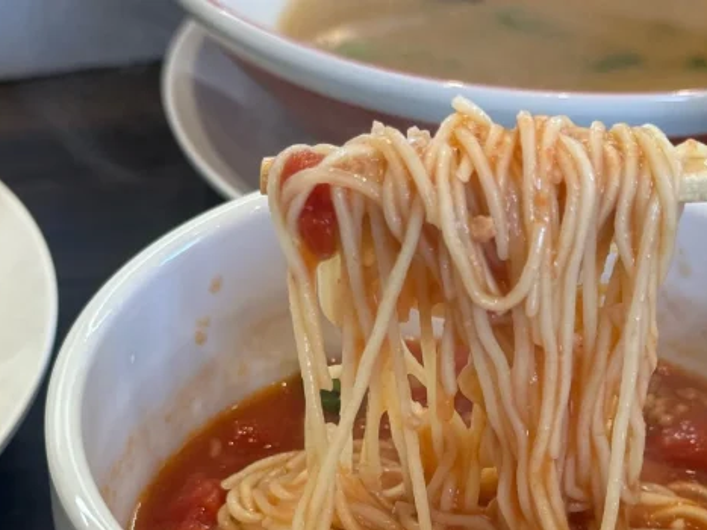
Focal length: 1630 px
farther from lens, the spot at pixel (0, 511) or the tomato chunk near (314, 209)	the spot at pixel (0, 511)
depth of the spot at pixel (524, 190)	0.262 metres
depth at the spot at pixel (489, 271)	0.268 metres
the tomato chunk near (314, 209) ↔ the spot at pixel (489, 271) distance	0.031 metres
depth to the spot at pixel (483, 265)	0.266 metres
